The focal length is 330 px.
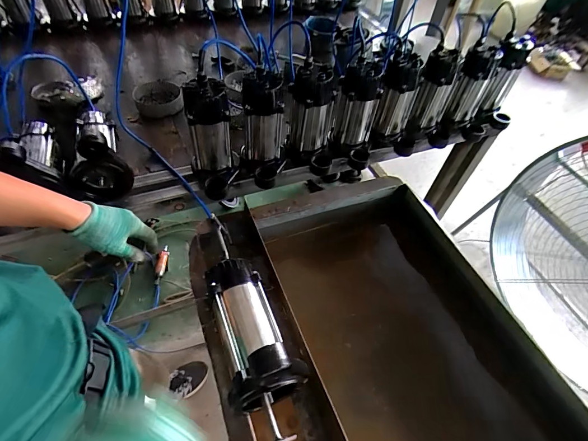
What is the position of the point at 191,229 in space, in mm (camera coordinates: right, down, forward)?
(-499, 42, 1632)

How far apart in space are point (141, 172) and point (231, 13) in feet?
2.80

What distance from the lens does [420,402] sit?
70.8 cm

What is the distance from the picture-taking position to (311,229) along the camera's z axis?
885 millimetres

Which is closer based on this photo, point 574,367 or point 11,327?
point 11,327

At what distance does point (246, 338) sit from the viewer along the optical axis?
0.53m

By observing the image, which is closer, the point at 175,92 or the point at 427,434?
the point at 427,434

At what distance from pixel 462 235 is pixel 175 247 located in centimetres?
151.6

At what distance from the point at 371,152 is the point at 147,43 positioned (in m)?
0.94

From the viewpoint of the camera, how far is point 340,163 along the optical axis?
0.94 m

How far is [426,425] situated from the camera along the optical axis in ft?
2.23

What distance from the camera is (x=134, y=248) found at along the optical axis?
0.57 m

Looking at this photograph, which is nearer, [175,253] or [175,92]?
[175,92]

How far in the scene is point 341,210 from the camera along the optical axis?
2.841ft

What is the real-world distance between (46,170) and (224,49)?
0.73 m

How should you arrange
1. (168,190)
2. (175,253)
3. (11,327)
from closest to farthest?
(11,327) → (168,190) → (175,253)

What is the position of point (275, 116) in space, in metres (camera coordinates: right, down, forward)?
(-0.042, -0.232, 0.744)

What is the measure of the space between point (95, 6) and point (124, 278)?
106.8 cm

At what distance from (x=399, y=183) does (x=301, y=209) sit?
0.29 meters

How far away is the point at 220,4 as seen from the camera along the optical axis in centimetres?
131.6

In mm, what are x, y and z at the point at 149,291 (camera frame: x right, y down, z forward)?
(-628, 311, 1456)

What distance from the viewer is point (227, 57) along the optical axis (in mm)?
1174

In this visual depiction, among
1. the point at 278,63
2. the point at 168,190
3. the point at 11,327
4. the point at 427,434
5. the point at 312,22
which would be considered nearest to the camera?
the point at 11,327
